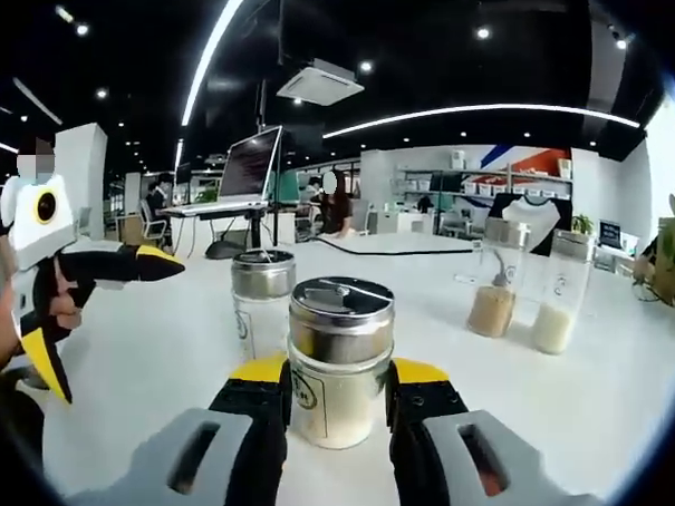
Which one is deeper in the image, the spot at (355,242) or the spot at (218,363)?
The spot at (355,242)
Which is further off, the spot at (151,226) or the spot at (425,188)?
The spot at (425,188)
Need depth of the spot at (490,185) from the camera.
3.94 meters
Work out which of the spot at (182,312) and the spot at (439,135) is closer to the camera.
The spot at (182,312)
